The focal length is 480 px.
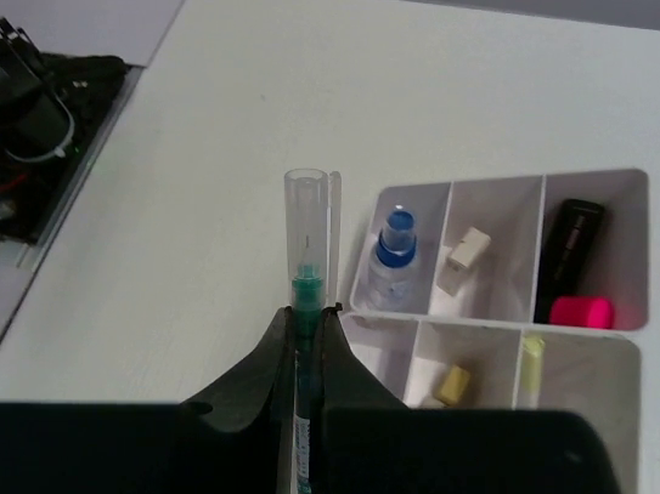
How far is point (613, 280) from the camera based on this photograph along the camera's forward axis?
0.851 ft

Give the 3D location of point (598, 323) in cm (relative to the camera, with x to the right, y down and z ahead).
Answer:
(14.1, 4.0, 24.6)

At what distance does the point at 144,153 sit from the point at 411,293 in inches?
11.60

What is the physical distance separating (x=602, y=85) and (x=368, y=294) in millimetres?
324

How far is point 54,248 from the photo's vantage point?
41.3 centimetres

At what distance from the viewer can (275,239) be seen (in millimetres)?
401

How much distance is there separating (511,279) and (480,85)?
23.3 centimetres

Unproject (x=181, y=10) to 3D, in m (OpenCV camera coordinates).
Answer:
(-0.163, -0.260, 0.532)

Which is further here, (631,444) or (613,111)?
(613,111)

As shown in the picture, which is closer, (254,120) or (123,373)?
(123,373)

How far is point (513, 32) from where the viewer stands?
0.485 m

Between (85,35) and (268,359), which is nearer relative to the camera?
(268,359)

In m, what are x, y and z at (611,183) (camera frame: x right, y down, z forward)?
(0.160, -0.036, 0.270)

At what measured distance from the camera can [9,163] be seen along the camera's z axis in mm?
436

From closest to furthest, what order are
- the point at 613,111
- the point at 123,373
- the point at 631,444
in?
1. the point at 631,444
2. the point at 123,373
3. the point at 613,111

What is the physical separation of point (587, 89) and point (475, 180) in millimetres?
237

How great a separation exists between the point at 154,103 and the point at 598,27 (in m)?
0.448

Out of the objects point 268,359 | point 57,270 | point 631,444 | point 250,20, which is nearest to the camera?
point 268,359

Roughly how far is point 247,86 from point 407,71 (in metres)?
0.158

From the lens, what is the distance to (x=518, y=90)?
0.453m

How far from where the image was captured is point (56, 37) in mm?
526

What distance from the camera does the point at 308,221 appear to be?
0.455ft

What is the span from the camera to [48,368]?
0.366 m
